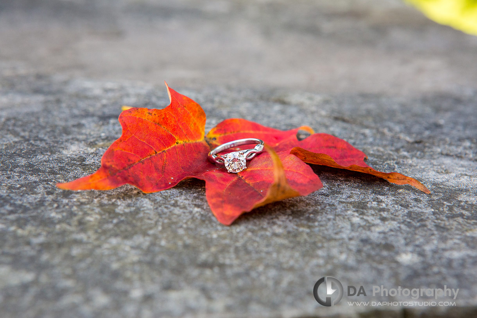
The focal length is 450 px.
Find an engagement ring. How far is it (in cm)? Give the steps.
Location: (235, 157)
Opposite edges: (210, 162), (262, 146)
Apparent span = sqrt((262 - 210)^2 + (162 - 146)^2) = 54 px
Real span ≈ 1.9 cm
Depth = focal length * real span / apparent span = 450 * 1.9 / 54 = 15.8 cm
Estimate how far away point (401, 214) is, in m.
0.149
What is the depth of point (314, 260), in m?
0.129
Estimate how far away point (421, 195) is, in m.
0.161
